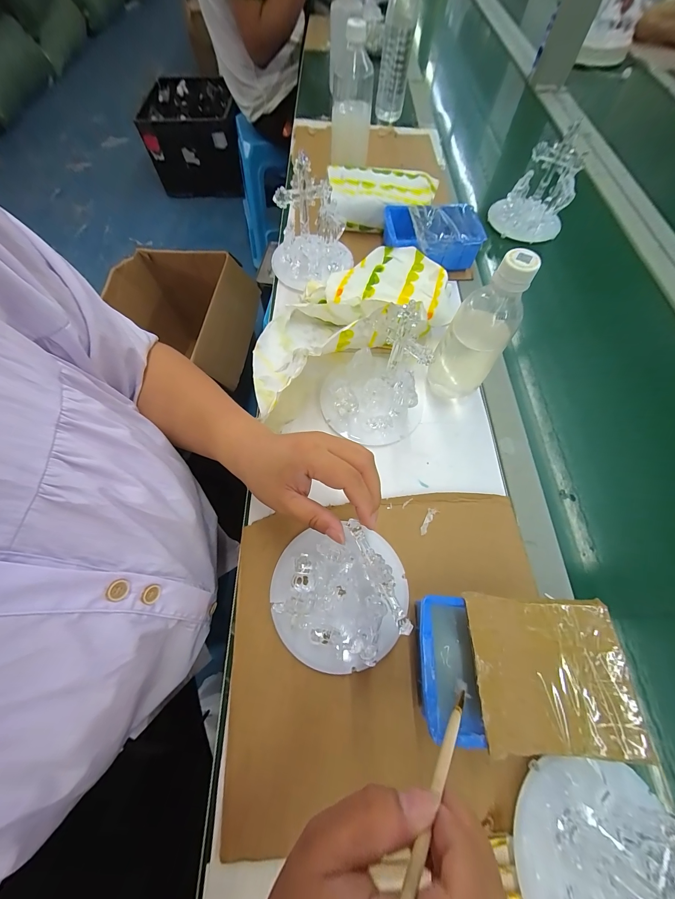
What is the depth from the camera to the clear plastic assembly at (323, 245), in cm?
44.1
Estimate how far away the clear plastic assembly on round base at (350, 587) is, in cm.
28.2
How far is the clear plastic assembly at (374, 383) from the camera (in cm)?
34.7
